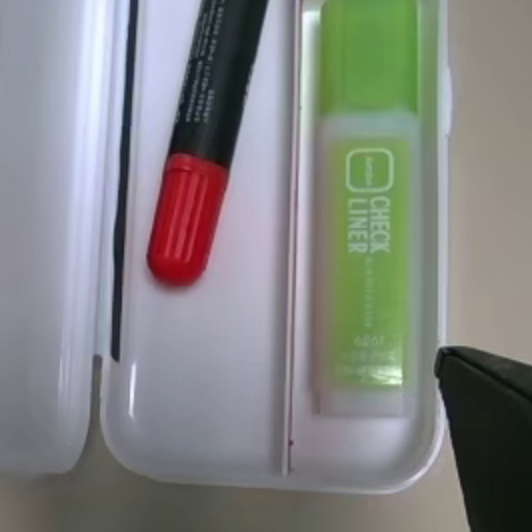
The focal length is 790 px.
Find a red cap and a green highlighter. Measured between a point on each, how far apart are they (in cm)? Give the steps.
Red cap: at (191, 195), depth ≈ 20.7 cm
Green highlighter: at (369, 35), depth ≈ 20.7 cm
Gap across the image ≈ 6.3 cm
Depth gap = 20.7 - 20.7 = 0.0 cm
Total distance = √(gap across the image² + depth gap²) = √(6.3² + 0.0²) = 6.3 cm
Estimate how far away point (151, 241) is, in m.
0.21
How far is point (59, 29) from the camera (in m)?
0.21
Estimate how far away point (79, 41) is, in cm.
21.3
